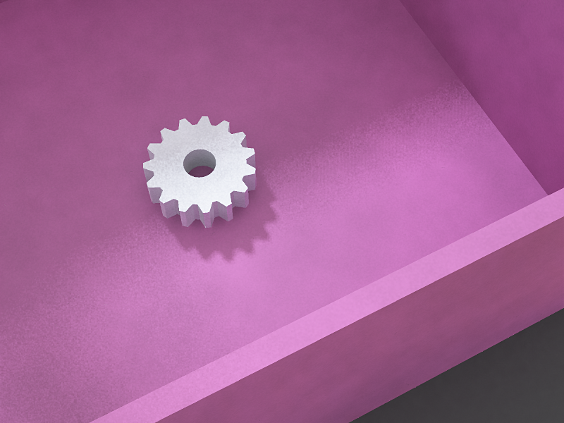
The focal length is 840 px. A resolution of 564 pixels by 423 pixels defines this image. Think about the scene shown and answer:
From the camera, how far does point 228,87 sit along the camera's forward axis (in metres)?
0.385

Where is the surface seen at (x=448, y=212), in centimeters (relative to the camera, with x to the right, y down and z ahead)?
(7.0, 0.0, 35.5)

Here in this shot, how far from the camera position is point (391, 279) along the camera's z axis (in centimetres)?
21.4

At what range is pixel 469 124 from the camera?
1.234 ft

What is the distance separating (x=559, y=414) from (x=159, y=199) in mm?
176

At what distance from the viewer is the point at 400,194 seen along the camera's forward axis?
0.359 m

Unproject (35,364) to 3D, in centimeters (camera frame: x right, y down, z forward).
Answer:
(-9.5, 5.9, 32.4)

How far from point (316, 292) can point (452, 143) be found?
0.094 m

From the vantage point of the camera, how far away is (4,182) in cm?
36.1

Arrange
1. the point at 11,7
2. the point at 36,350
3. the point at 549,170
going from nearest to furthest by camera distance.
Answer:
the point at 36,350 < the point at 549,170 < the point at 11,7

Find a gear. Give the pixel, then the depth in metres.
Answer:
(202,190), 0.344 metres

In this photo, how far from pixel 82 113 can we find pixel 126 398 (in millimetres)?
133

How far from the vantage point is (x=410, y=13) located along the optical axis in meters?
0.405

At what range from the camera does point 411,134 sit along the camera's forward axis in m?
0.374

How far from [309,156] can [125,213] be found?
8.2 cm

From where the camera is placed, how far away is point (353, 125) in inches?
14.79

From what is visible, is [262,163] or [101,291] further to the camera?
[262,163]

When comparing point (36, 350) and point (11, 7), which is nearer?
point (36, 350)
